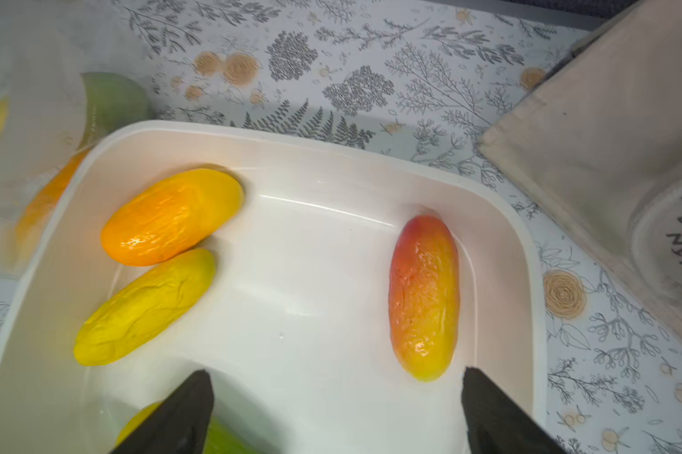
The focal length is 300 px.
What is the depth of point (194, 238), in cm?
26.6
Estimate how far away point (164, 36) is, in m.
0.36
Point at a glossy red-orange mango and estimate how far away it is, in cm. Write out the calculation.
Pixel: (424, 296)
Endpoints: (388, 298), (460, 298)
Size in pixels = 460 - 388 = 72 px
Physical size ≈ 5.4 cm
Depth = focal length · physical size / size in pixels = 300 · 5.4 / 72 = 22.5 cm
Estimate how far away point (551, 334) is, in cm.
25.8
